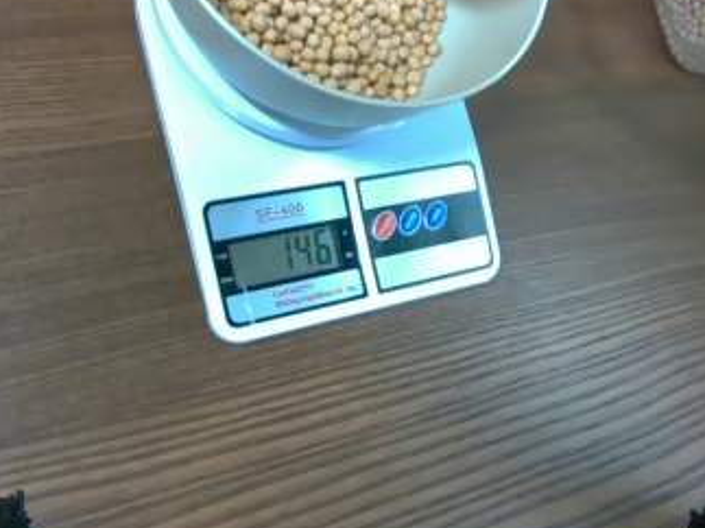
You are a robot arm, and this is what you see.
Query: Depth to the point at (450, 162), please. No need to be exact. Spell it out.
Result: fourteen inches
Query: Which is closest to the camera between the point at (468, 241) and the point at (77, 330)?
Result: the point at (77, 330)
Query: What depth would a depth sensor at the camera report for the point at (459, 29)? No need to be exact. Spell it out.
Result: thirteen inches
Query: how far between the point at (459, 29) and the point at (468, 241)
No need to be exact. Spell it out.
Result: four inches
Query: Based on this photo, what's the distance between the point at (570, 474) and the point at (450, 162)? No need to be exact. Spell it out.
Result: seven inches
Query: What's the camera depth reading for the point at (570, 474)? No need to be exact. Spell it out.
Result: fourteen inches
